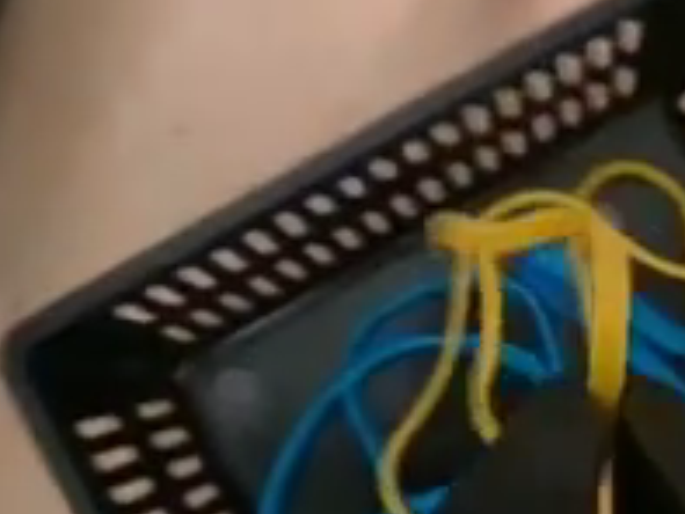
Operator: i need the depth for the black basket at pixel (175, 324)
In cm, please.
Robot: Around 22.9 cm.
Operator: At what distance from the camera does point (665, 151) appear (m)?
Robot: Maybe 0.249 m.
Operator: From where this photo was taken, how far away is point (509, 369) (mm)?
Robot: The depth is 245 mm.
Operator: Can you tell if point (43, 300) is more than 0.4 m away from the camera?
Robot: No
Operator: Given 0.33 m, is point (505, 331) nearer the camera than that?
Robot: Yes
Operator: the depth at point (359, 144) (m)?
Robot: 0.196 m.
